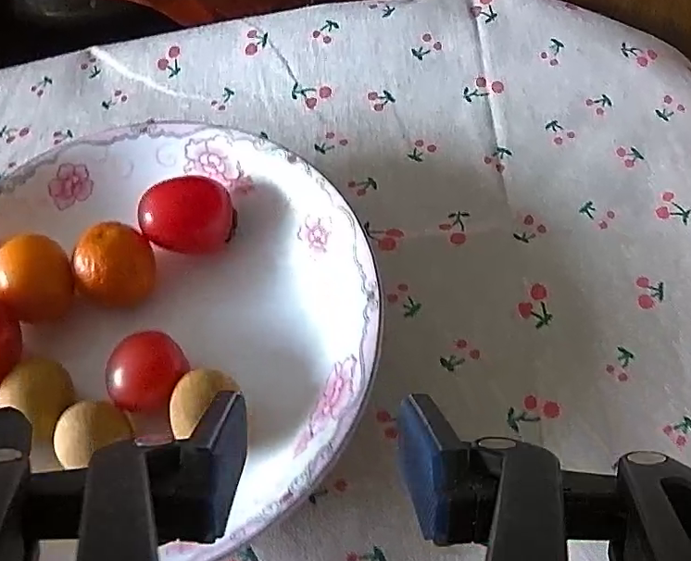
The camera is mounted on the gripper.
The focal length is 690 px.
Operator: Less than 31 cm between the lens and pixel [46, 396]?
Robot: Yes
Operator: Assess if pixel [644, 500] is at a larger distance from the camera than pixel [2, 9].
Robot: No
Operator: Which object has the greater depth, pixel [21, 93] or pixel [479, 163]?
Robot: That would be pixel [21, 93].
